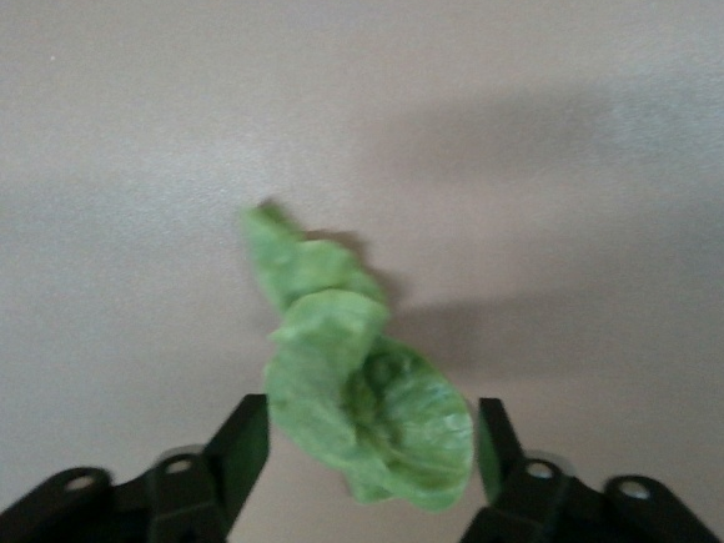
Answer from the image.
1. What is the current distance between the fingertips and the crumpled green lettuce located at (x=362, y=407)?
~0.8 inches
